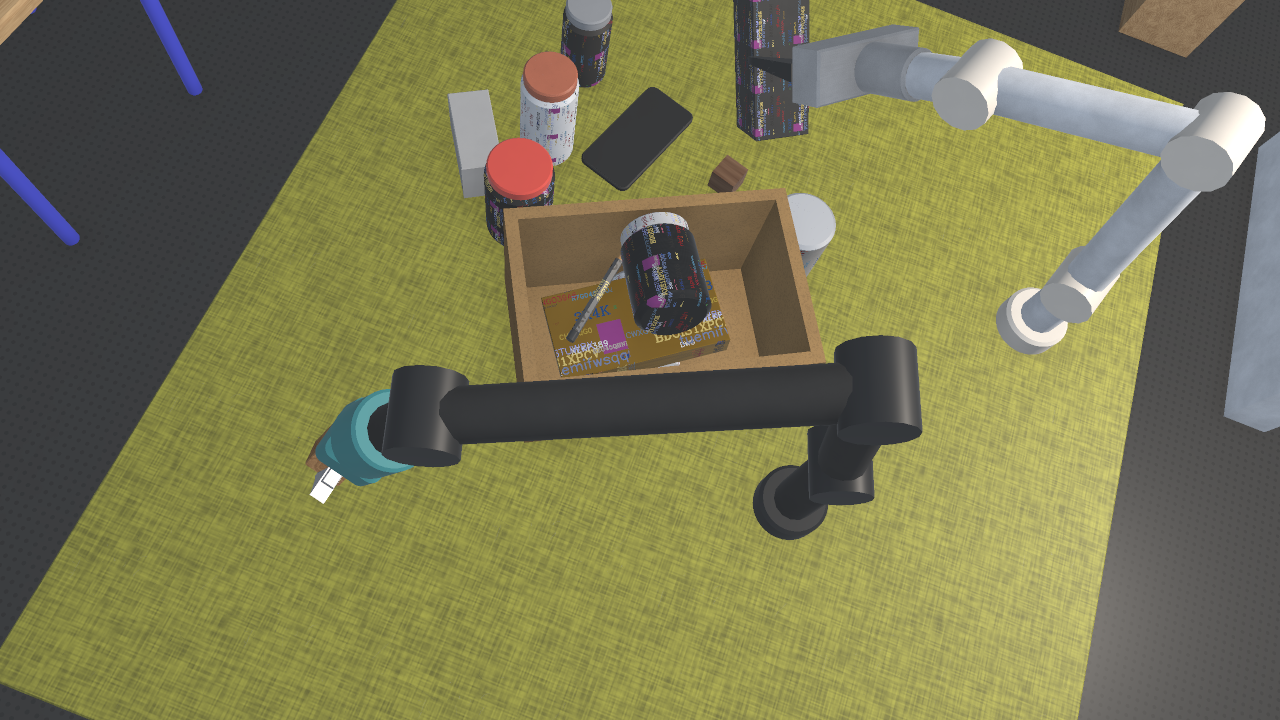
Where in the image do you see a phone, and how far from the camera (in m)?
(636, 138), 1.193 m

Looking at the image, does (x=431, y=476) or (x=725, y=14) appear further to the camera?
(x=725, y=14)

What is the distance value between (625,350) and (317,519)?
1.213 ft

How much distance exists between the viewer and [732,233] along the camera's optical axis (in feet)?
3.47

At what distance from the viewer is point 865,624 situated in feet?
3.35

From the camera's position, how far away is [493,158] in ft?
3.34

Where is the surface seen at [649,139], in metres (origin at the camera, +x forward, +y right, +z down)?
(1.195, 0.012, -0.281)

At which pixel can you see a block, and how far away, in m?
[727,176], 1.162 m

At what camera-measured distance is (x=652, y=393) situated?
68.7cm

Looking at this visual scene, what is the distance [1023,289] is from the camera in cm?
115.8

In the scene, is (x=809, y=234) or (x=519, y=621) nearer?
(x=519, y=621)

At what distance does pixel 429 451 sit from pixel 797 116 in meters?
0.67

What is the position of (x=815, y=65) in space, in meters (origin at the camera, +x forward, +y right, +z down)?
(0.978, 0.183, -0.307)

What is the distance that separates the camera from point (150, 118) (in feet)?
6.01

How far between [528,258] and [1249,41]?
212.3cm

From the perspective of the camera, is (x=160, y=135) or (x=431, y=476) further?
(x=160, y=135)

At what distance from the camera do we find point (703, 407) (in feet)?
2.23

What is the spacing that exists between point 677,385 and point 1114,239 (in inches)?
21.50

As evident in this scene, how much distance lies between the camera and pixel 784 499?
98.7 cm
